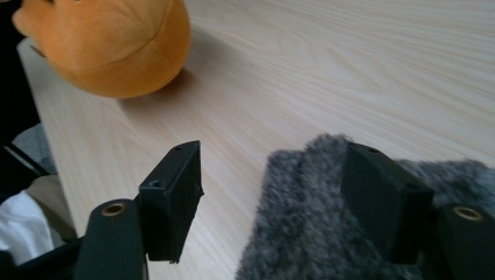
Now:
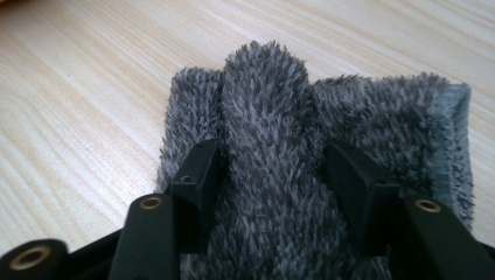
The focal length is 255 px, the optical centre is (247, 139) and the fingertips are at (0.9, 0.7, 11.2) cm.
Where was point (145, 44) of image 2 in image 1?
[243, 131]
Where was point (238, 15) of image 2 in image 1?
[312, 110]
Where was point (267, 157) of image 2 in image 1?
[333, 220]
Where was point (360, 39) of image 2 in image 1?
[412, 128]
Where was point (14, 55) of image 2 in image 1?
[164, 138]
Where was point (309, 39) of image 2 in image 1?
[368, 128]
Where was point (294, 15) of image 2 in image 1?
[355, 110]
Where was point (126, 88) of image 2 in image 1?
[229, 161]
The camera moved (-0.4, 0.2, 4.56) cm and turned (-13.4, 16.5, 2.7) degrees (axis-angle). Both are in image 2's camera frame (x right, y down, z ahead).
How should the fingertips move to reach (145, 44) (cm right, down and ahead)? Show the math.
Same point in image 1: (243, 131)
Lens distortion: small
Without the rotation = (243, 131) rotated by (13.4, -16.5, -2.7) degrees = (163, 69)
Parallax in y = 69 - 44 = 25 px
Pixels from centre = 69 - 139 = -70 px
Depth = (focal length * move down - pixels from centre * move ahead) / parallax = (255 * 0.2 - (-70) * 4.56) / 25 = (51 - (-319.2)) / 25 = 370.2 / 25 = 14.8 cm
Right of the camera = (x - centre x) * depth / focal length = (145 - 247) * 14.8 / 255 = -5.9 cm
Down from the camera = (y - centre y) * depth / focal length = (44 - 139) * 14.8 / 255 = -5.5 cm
From the fingertips = (right, down, depth) - fingertips = (-5.9, -5.5, 14.8) - (0.9, 0.7, 11.2) = (-6.8, -6.2, 3.6) cm
Between the fingers? no
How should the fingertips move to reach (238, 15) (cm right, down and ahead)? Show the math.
Same point in image 1: (312, 110)
Lens distortion: small
Without the rotation = (312, 110) rotated by (13.4, -16.5, -2.7) degrees = (235, 47)
Parallax in y = 47 - 15 = 32 px
Pixels from centre = 47 - 139 = -92 px
Depth = (focal length * move down - pixels from centre * move ahead) / parallax = (255 * 0.2 - (-92) * 4.56) / 32 = (51 - (-419.52)) / 32 = 470.52 / 32 = 14.7 cm
Right of the camera = (x - centre x) * depth / focal length = (238 - 247) * 14.7 / 255 = -0.5 cm
Down from the camera = (y - centre y) * depth / focal length = (15 - 139) * 14.7 / 255 = -7.1 cm
From the fingertips = (right, down, depth) - fingertips = (-0.5, -7.1, 14.7) - (0.9, 0.7, 11.2) = (-1.4, -7.8, 3.5) cm
Between the fingers? no
